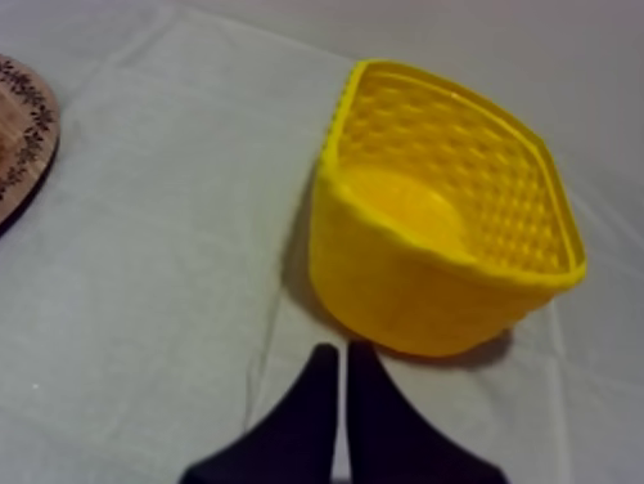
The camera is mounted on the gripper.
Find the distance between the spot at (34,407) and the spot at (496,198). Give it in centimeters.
36.9 centimeters.
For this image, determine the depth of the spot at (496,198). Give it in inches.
15.7 inches.
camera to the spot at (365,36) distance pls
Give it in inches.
22.9 inches.
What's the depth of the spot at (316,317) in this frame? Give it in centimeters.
32.2 centimeters.
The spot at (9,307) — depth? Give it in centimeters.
25.5 centimeters.
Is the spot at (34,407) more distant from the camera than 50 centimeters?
No.
